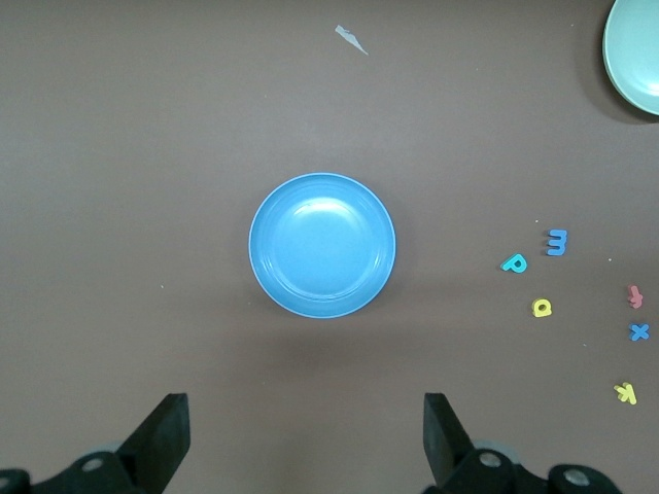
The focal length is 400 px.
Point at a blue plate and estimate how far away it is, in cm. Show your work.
Location: (321, 234)
Opposite edges: (249, 245), (394, 245)
Apparent size = 394 - 249 = 145 px
Real size: about 19.6 cm
Depth = focal length * real size / apparent size = 400 * 19.6 / 145 = 54.1 cm
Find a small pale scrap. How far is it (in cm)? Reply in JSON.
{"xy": [346, 35], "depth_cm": 52.8}
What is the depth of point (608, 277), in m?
0.57
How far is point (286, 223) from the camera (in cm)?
55.0
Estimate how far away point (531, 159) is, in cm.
54.8
